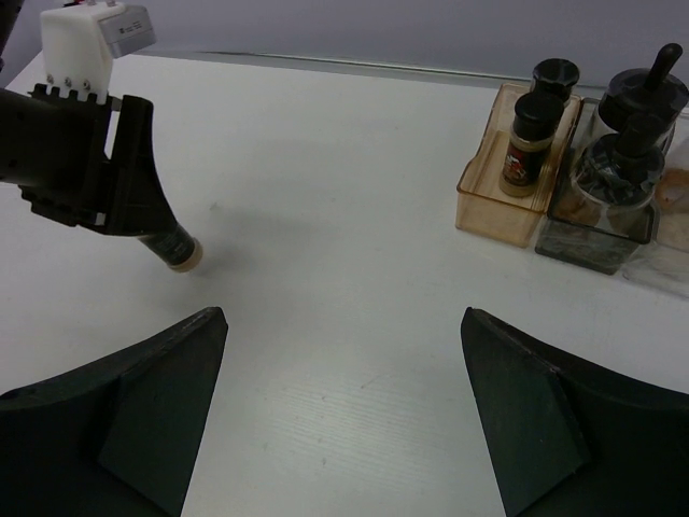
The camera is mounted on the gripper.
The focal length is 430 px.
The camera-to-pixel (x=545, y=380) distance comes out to 8.5cm.
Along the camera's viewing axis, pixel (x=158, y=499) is 9.8cm out.
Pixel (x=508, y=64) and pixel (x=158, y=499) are 60.8cm apart.
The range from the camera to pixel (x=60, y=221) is 29.2cm.
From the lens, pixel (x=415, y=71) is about 59.1cm away.
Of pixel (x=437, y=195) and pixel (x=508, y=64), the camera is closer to pixel (x=437, y=195).
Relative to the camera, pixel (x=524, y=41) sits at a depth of 51.6cm.
